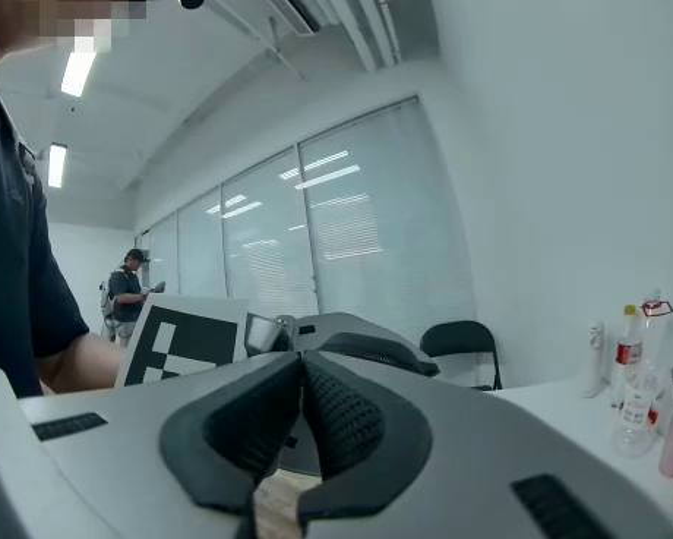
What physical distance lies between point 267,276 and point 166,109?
2.58 m

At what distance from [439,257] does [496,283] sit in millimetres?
400

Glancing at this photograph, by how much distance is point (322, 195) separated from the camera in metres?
1.76

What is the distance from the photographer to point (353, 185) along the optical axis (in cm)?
165.0

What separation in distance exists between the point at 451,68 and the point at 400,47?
557 millimetres

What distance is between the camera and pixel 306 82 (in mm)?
1726

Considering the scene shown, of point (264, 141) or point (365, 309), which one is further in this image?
point (264, 141)

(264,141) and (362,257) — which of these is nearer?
(362,257)

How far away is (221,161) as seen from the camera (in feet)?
7.37

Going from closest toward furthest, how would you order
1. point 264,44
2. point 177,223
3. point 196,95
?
point 264,44
point 196,95
point 177,223

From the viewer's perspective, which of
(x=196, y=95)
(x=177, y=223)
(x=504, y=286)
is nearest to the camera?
(x=504, y=286)

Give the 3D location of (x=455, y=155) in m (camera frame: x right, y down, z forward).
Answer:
(0.833, -0.740, 1.320)

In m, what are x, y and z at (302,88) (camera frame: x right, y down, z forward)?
(-0.290, -1.786, 1.749)

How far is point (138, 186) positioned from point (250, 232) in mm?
3874

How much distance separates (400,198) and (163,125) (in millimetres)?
3268

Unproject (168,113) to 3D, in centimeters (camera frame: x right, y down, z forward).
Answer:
(-215.4, -202.6, 195.2)

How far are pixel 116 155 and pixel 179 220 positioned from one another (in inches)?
69.69

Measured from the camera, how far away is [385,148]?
152.5 cm

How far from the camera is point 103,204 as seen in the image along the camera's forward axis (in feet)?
9.39

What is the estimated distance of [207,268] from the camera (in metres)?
2.43

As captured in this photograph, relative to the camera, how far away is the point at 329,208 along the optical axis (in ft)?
5.71

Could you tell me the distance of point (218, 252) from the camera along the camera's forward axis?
2320 millimetres
